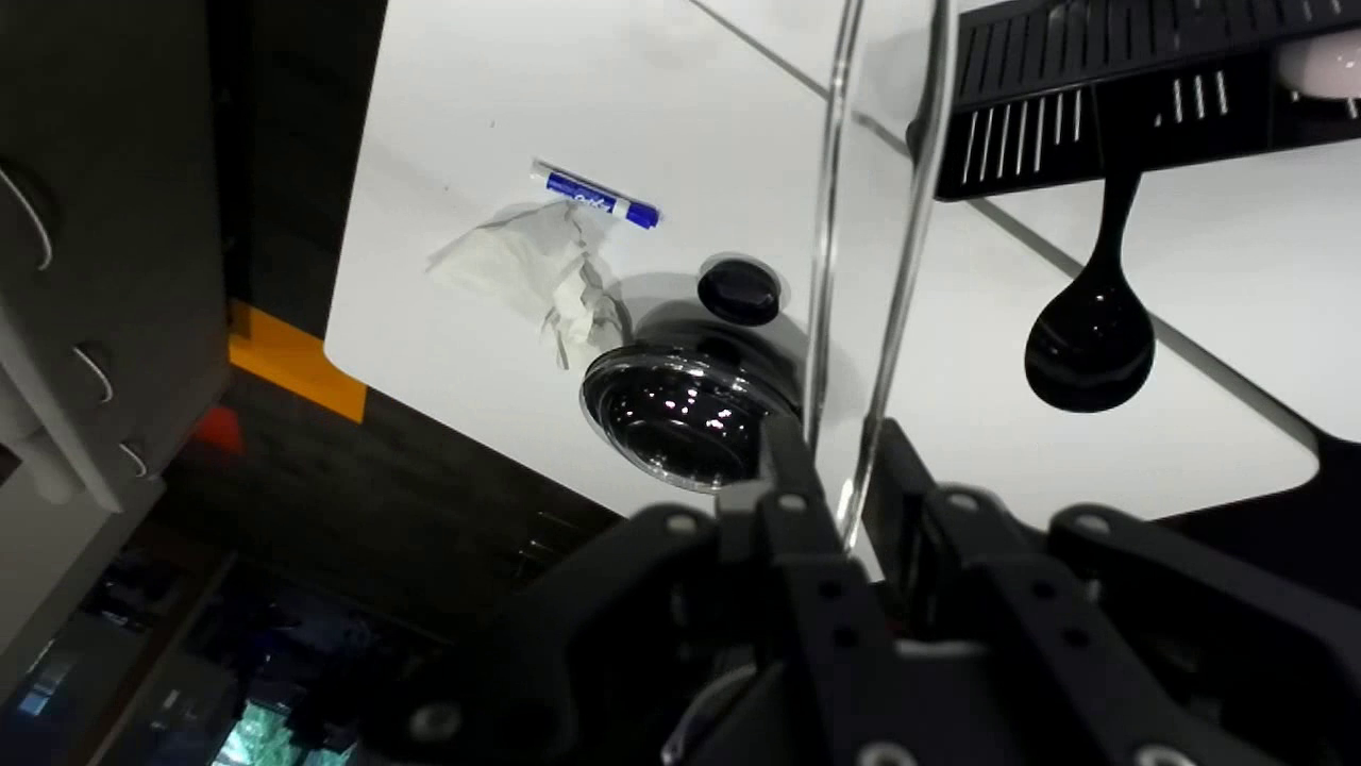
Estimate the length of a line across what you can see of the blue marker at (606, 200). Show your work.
Real size ≈ 12.2 cm
Endpoints: (530, 170), (657, 221)
Size in the image = √((657 − 530)² + (221 − 170)²) = 137 px
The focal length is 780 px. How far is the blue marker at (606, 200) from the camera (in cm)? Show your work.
Depth = focal length × real size ÷ size in the image = 780 × 12.2 ÷ 137 = 69.5 cm
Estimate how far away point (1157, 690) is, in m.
0.078
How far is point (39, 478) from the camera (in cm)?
221.0
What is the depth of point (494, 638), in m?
0.095
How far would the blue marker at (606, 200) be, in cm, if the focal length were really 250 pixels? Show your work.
Depth = focal length × real size ÷ size in the image = 250 × 12.2 ÷ 137 = 22.3 cm
